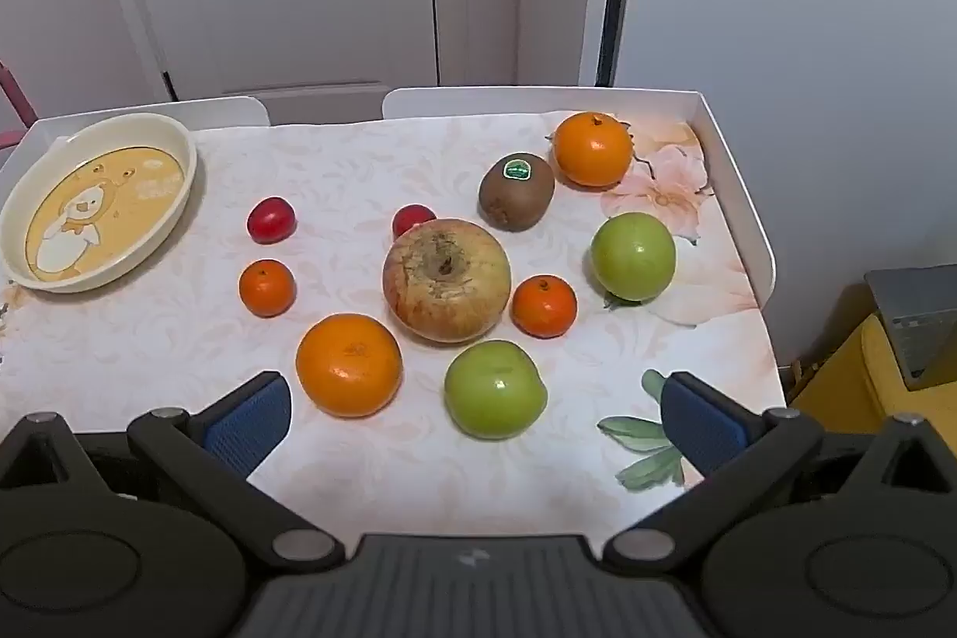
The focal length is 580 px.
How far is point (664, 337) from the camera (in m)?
0.348
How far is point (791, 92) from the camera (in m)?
0.547
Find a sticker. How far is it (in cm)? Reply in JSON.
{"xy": [517, 169], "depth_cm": 40.0}
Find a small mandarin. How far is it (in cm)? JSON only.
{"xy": [543, 306], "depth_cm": 33.8}
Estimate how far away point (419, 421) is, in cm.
31.7
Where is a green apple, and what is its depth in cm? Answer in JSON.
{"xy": [495, 388], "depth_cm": 28.5}
